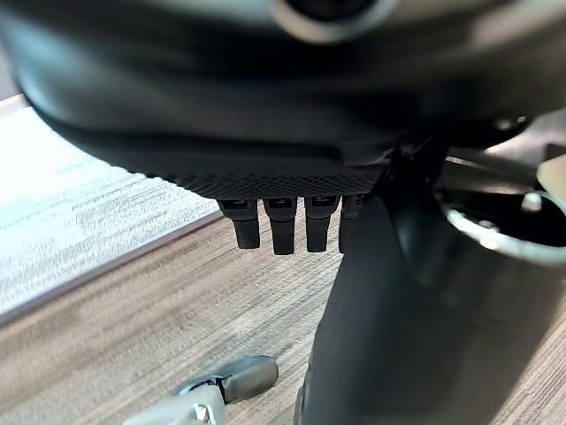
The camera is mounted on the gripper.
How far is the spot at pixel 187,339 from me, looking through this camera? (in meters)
~0.537 m

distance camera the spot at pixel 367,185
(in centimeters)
~8.4 cm

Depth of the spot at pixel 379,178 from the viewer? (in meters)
~0.073 m

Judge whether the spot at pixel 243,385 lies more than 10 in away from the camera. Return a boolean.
true

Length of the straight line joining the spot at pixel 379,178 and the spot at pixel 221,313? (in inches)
~22.1 in

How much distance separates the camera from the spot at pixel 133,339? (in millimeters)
~525 mm

